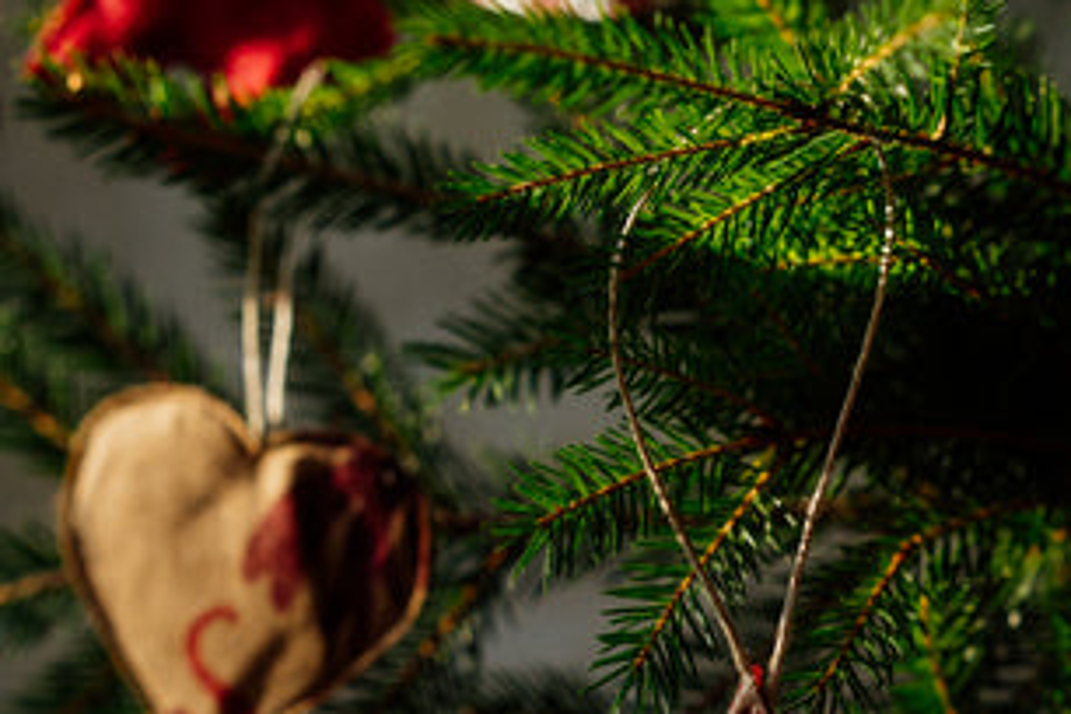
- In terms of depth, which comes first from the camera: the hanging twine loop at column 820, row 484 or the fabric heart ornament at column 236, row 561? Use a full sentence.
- Between the hanging twine loop at column 820, row 484 and the fabric heart ornament at column 236, row 561, the one that comes first in depth is the hanging twine loop.
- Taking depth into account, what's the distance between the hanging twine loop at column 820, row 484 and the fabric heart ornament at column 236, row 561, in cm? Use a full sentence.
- Taking depth into account, the hanging twine loop at column 820, row 484 and the fabric heart ornament at column 236, row 561 are 14.5 cm apart.
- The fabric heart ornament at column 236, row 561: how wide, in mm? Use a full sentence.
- In reality, the fabric heart ornament at column 236, row 561 is 73 mm wide.
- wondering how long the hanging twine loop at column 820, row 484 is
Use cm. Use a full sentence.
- The estimate for the length of the hanging twine loop at column 820, row 484 is 8.4 cm.
